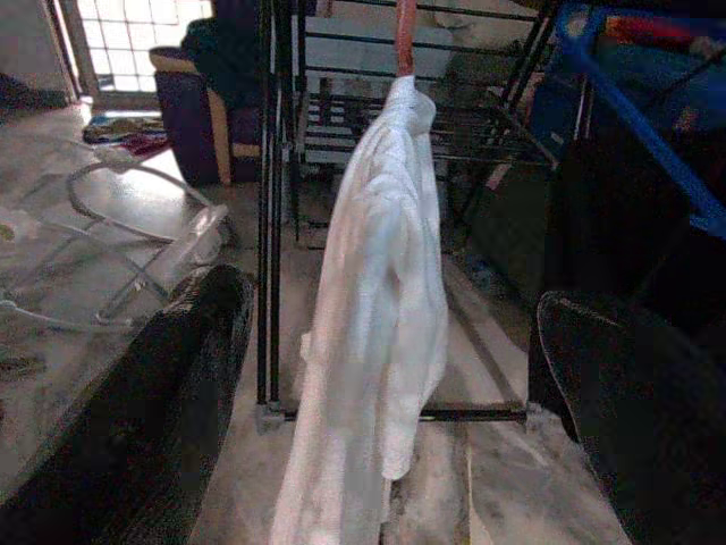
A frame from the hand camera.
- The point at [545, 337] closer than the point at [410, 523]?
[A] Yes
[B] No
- A
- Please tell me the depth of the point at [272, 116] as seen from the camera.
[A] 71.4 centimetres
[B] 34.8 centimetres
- A
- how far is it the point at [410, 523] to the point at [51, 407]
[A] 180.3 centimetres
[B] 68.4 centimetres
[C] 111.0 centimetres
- B
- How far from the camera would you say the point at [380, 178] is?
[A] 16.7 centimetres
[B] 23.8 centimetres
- B
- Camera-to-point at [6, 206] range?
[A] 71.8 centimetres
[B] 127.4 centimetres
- B
